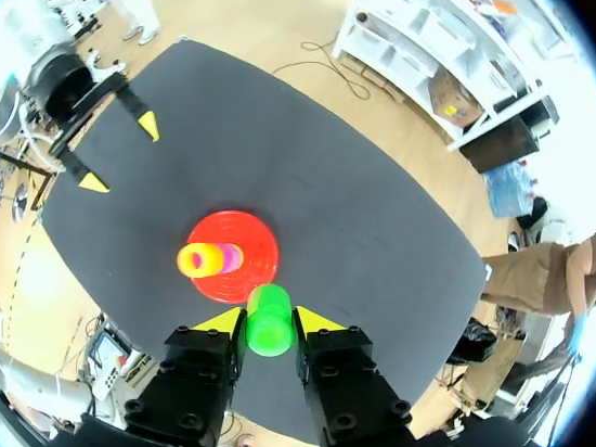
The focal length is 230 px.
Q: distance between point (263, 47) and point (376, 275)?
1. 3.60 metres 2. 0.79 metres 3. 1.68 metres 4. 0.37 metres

3

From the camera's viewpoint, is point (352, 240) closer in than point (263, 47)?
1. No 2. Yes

2

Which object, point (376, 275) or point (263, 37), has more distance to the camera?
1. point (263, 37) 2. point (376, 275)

1

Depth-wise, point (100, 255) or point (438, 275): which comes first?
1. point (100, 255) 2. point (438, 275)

1

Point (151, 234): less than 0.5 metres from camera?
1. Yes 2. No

1

